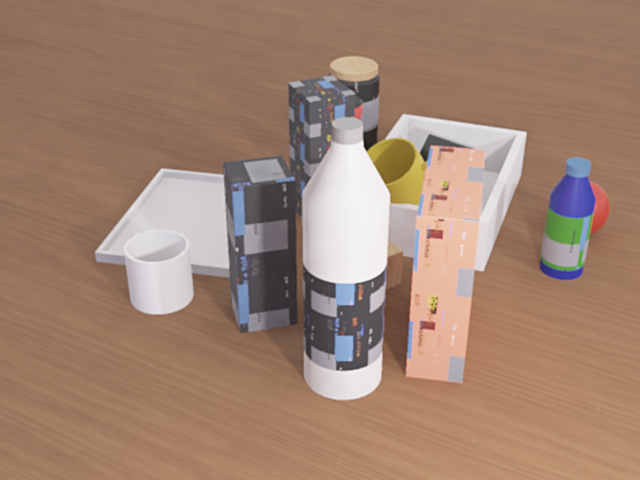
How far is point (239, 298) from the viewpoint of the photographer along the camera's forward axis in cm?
107.4

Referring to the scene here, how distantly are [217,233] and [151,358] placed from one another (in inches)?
11.15

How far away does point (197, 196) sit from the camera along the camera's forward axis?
4.561 ft

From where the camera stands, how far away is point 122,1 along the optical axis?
2258 millimetres

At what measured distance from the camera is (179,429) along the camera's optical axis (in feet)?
3.146

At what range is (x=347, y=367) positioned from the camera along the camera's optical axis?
976 millimetres

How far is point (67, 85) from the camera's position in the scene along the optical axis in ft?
5.850

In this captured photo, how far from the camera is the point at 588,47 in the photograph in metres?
1.977

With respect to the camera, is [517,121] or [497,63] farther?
[497,63]

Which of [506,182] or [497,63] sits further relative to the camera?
[497,63]

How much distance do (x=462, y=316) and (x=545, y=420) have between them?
0.142 meters

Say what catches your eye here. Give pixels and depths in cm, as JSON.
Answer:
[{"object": "bottle", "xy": [344, 268], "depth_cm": 91.0}, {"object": "box", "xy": [444, 263], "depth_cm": 94.6}]

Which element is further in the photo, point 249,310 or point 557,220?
point 557,220

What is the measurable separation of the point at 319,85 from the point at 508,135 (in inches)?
13.41

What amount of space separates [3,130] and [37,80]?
238 millimetres

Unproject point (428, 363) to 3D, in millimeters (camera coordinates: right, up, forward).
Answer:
(122, -139, 1017)

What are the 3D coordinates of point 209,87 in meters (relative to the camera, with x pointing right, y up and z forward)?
(-0.216, 0.299, 1.776)

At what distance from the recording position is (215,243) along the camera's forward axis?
4.177 feet
